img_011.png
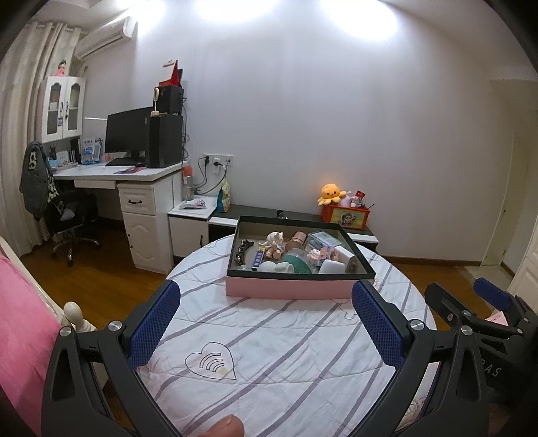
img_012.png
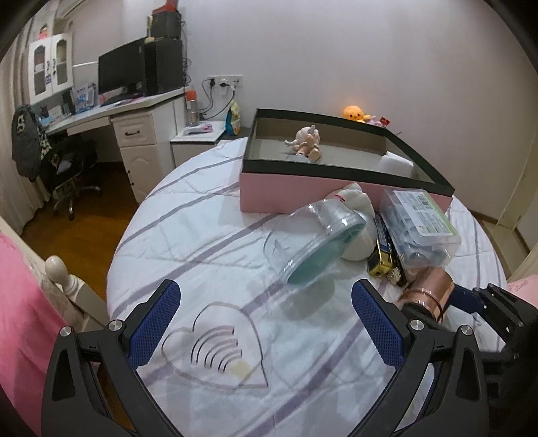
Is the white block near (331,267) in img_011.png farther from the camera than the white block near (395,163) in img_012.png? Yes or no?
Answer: yes
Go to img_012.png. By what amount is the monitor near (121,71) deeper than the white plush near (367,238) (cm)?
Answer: 78.9
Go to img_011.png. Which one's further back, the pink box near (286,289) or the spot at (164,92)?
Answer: spot at (164,92)
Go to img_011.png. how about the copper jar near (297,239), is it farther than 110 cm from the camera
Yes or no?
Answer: no
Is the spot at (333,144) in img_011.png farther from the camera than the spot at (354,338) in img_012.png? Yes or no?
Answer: yes
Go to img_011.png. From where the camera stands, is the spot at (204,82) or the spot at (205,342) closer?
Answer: spot at (205,342)
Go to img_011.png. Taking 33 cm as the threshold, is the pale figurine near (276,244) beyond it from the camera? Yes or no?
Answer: yes
